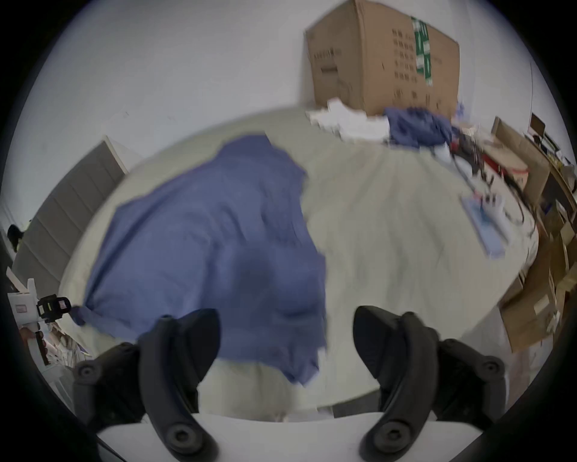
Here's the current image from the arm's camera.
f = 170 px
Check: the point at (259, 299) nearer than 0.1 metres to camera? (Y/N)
N
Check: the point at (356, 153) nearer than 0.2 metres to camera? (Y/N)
N
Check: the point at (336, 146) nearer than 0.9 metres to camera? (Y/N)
Y
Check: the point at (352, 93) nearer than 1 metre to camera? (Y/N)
Y
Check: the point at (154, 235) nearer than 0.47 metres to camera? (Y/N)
Y
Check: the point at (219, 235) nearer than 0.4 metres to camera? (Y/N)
Y
